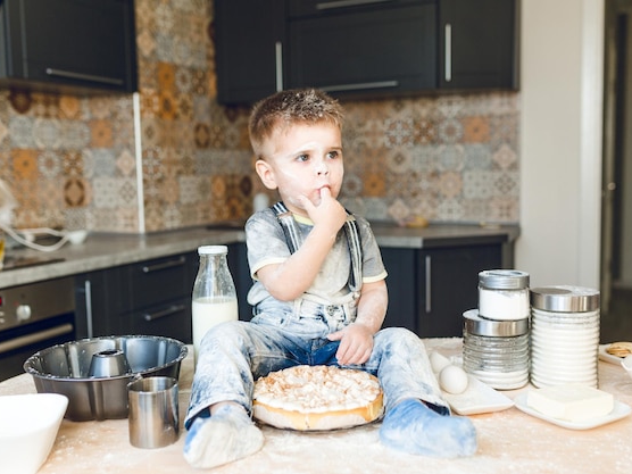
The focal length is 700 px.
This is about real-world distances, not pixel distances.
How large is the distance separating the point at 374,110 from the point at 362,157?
0.82 feet

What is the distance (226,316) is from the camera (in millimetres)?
1220

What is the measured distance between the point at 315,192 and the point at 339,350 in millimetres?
287

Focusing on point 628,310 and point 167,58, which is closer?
point 167,58

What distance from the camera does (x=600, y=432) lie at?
37.5 inches

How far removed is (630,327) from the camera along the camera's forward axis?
4565 millimetres

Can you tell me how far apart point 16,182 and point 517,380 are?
2.46 metres

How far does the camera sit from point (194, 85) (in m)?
3.55

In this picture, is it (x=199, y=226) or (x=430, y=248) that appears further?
(x=199, y=226)

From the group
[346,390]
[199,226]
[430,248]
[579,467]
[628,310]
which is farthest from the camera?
[628,310]

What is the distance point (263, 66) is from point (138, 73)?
26.1 inches

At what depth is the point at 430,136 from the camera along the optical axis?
11.7 feet

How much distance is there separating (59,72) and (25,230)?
2.29 ft

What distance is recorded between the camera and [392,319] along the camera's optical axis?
9.99ft

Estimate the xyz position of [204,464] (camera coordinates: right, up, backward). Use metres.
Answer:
(-0.13, -0.27, -0.84)

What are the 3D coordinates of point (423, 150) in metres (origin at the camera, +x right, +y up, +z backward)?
(0.55, 0.44, -3.58)

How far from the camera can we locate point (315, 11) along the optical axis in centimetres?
340

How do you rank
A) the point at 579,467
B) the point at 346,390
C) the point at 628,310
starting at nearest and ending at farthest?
the point at 579,467, the point at 346,390, the point at 628,310

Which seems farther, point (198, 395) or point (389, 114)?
point (389, 114)

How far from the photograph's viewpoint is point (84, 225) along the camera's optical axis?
335 cm

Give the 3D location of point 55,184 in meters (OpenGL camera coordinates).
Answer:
(-1.18, 0.24, -3.18)

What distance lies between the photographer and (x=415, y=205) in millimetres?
3639

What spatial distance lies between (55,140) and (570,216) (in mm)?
2400
